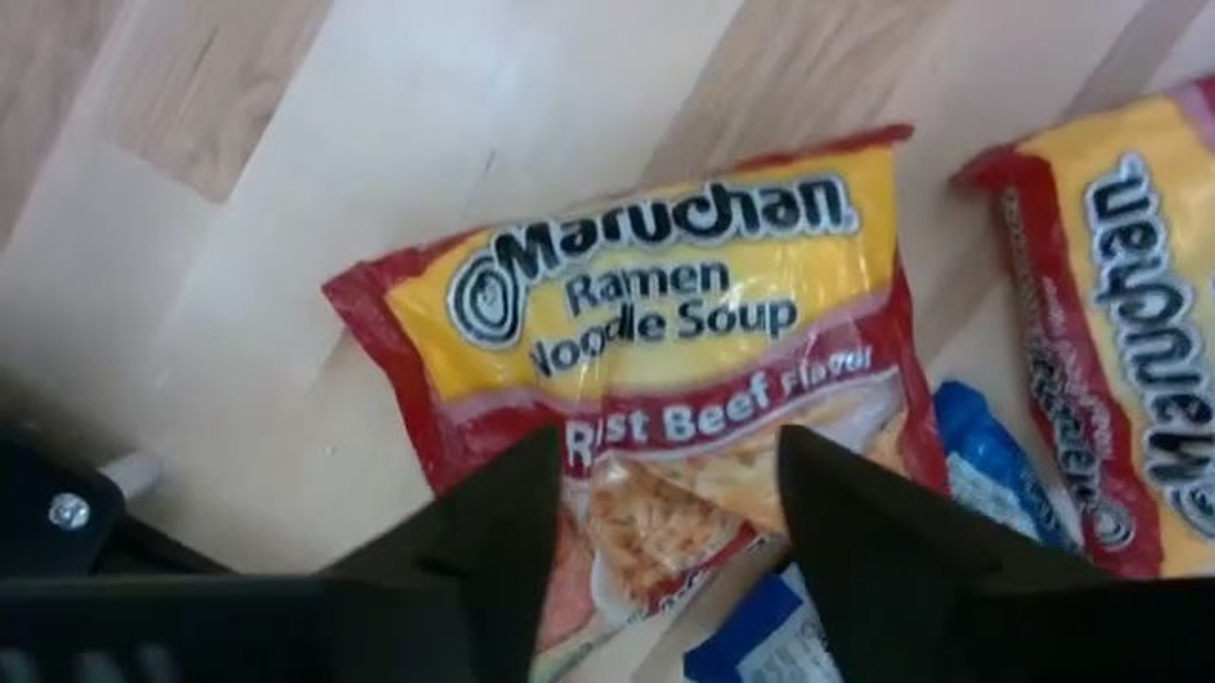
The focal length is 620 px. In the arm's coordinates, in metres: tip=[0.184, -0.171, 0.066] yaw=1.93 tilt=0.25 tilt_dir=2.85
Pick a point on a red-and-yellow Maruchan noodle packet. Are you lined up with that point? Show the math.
Red-and-yellow Maruchan noodle packet: at (1103, 183)
Spot straight below the gripper: (602, 362)
Error right in the image ≈ 0.109 m
Error up in the image ≈ 0.052 m
Image right, in the arm's axes = (cos(yaw), sin(yaw)) = (cos(1.93), sin(1.93)) = (-0.352, 0.936)
Image up, in the arm's axes = (-sin(yaw), cos(yaw)) = (-0.936, -0.352)
Move = error right · image right + error up · image up = 0.109 · (-0.352, 0.936) + 0.052 · (-0.936, -0.352) = (-0.087, 0.084) m
New position = tip + move = (0.184, -0.171) + (-0.087, 0.084) = (0.097, -0.087) m
Length of the move = √((-0.087)² + 0.084²) = 0.121 m
Lined up (within 0.02 m)? 0.121 ≥ 0.02, so no
